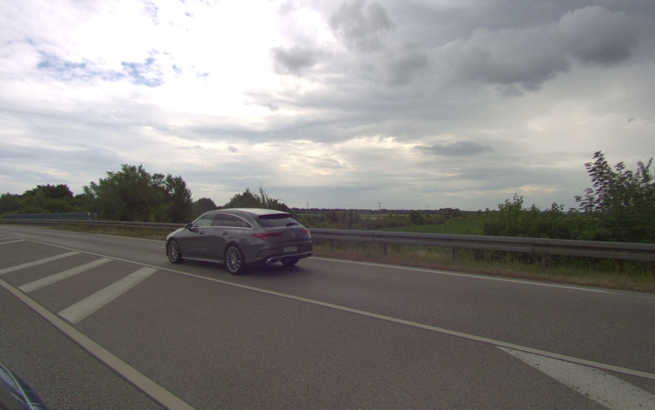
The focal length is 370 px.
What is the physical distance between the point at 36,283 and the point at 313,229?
5.76 meters

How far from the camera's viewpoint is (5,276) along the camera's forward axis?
8262 millimetres

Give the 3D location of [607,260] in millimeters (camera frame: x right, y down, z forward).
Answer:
(6484, 1249, 8866)

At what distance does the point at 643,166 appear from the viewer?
9.91 meters

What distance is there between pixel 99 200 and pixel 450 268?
99.0 ft

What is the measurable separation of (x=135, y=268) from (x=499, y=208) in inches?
372

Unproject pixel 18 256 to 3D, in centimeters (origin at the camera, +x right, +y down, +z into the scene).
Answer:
(-1030, 168, 1212)

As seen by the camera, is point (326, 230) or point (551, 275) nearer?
point (326, 230)

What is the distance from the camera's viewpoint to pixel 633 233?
902cm

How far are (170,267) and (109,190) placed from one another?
23.0 meters

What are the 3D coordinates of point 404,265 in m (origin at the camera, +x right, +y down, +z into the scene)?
(1.86, 1.43, 9.08)

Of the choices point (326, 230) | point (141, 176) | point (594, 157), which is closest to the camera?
point (326, 230)

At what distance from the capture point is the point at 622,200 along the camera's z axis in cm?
1018

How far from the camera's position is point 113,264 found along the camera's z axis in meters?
10.0

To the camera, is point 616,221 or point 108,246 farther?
point 108,246

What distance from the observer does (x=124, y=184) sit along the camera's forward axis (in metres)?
28.5

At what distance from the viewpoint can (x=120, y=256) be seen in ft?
38.7

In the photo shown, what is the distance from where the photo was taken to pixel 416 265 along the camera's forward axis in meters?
9.08

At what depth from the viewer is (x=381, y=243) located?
10.4m

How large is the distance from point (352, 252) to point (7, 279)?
746 cm

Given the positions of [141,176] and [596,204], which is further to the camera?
[141,176]

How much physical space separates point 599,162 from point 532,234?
242 centimetres

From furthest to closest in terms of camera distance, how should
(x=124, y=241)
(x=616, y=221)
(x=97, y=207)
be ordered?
(x=97, y=207) > (x=124, y=241) > (x=616, y=221)
